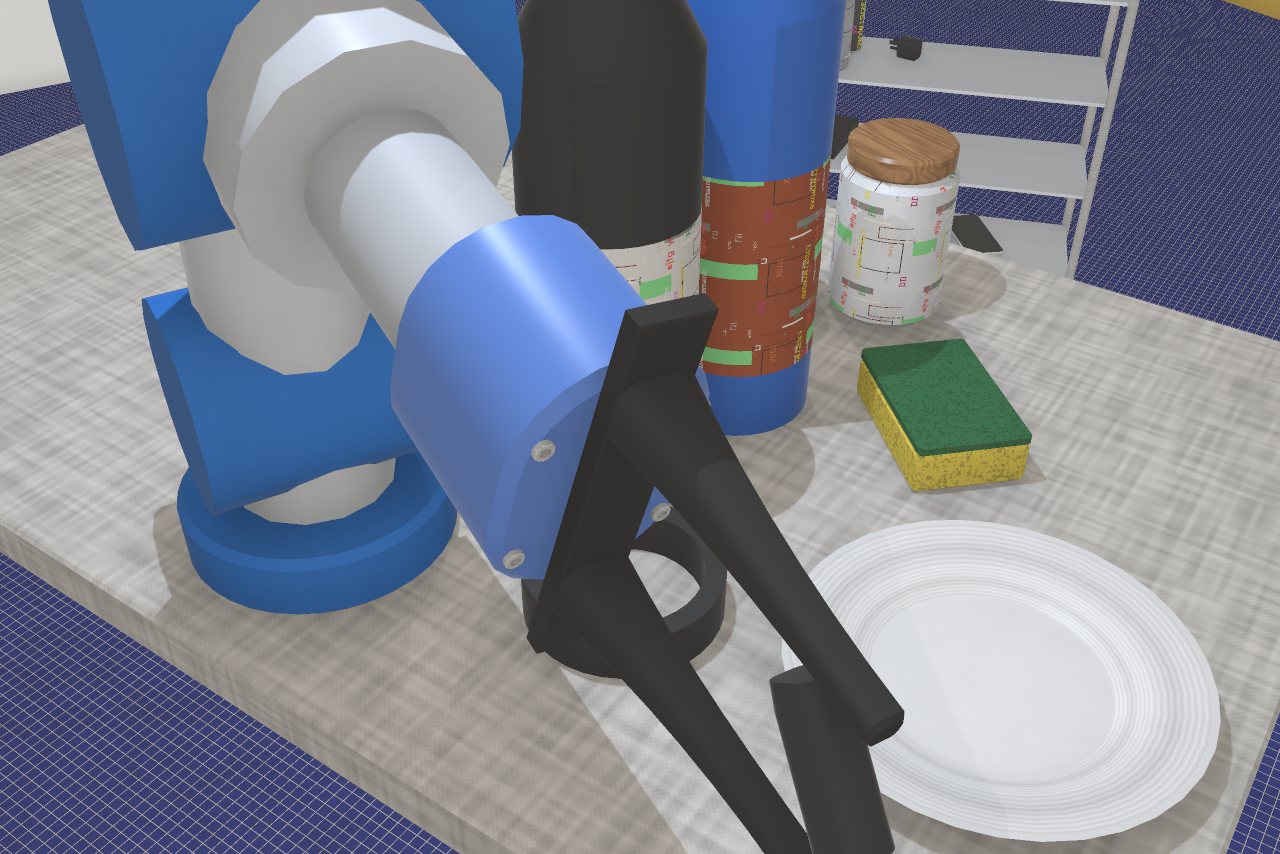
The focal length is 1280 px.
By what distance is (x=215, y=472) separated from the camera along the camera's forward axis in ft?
1.783

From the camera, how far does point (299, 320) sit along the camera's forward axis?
1.737 feet

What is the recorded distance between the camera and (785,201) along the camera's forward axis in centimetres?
63.4

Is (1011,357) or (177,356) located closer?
(177,356)

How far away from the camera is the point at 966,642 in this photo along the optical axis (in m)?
0.585

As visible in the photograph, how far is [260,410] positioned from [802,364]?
30.4cm

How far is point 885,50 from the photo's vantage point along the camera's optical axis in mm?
2153

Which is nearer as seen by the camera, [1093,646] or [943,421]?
[1093,646]

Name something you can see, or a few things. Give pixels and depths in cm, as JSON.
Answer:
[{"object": "jar", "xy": [893, 221], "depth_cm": 75.6}, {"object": "plate", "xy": [1022, 680], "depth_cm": 56.7}]

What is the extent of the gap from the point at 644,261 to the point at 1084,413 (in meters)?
0.306

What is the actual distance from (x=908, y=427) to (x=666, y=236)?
183mm

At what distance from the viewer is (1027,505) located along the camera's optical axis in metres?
0.669

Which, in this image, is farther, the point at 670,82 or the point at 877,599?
the point at 877,599

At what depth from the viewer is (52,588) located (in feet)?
5.860

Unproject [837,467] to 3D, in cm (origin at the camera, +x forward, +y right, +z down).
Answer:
(69.4, 10.7, 2.2)

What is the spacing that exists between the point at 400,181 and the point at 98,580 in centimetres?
39.8

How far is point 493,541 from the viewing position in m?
0.274

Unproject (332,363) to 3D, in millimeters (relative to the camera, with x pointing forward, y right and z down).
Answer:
(553, -133, -27)
